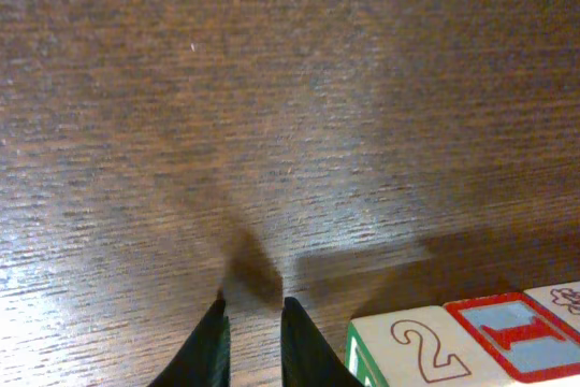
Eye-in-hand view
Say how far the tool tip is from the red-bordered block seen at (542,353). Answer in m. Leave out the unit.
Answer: 0.077
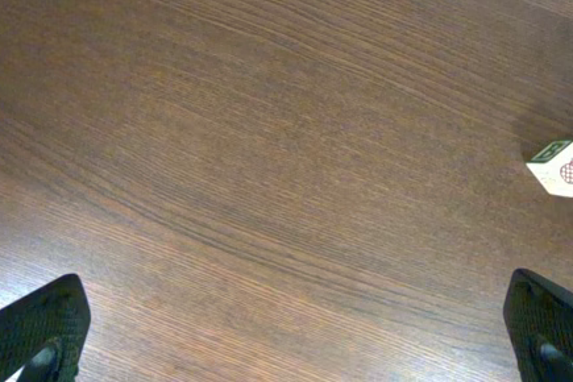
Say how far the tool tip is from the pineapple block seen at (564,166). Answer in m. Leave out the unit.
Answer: 0.280
